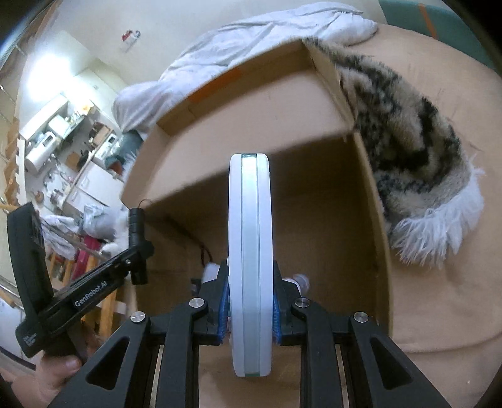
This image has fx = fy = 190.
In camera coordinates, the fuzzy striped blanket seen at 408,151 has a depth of 15.8 cm.
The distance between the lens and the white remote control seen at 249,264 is 9.0 cm.
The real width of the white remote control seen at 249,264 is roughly 2.2 cm.
